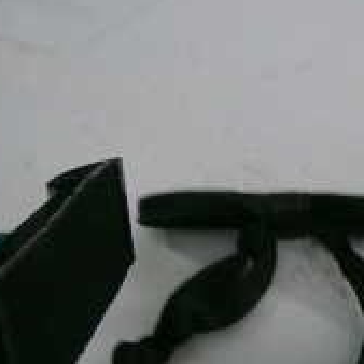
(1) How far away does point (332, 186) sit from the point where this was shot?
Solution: 0.198 m
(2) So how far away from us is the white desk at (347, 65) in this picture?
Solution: 0.256 m
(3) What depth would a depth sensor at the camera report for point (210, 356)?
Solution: 0.159 m
